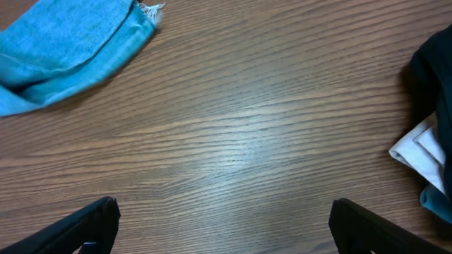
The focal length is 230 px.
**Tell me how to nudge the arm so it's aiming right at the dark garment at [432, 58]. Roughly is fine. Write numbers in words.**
right eighteen centimetres and up four centimetres

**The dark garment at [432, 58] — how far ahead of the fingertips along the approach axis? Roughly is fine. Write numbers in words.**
thirteen centimetres

